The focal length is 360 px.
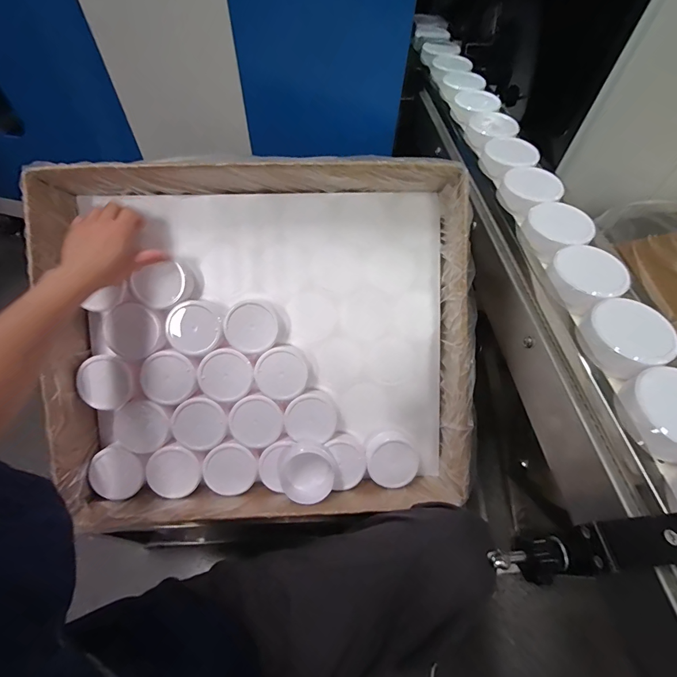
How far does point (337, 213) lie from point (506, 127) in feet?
0.957

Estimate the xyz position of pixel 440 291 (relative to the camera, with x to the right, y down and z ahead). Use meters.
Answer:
(0.148, -0.068, 0.528)

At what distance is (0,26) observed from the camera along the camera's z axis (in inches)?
33.32

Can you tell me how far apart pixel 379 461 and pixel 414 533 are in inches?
5.21

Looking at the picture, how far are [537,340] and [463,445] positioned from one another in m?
0.170

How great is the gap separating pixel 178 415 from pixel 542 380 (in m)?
0.465

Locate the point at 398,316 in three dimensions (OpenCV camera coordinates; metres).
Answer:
(0.089, -0.032, 0.538)

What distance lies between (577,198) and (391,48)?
0.436m

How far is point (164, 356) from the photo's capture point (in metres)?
0.496

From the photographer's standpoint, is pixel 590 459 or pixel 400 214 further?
pixel 400 214

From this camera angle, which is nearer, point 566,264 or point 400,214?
point 566,264

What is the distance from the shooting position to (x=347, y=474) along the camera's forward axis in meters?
0.527

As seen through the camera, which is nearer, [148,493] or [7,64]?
[148,493]

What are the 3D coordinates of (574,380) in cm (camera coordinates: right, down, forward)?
(23.2, 4.1, 35.7)

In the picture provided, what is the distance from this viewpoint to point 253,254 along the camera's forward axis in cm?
52.8

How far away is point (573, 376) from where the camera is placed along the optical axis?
0.359 m

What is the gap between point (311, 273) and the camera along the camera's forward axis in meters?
0.532

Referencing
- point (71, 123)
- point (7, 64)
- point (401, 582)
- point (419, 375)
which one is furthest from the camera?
point (71, 123)

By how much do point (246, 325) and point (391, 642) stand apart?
1.324 ft

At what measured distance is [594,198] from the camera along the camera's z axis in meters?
0.684

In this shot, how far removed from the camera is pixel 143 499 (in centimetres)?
51.4

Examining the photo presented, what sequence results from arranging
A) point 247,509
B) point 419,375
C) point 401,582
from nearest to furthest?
1. point 401,582
2. point 247,509
3. point 419,375

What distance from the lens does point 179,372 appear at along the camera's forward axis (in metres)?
0.498
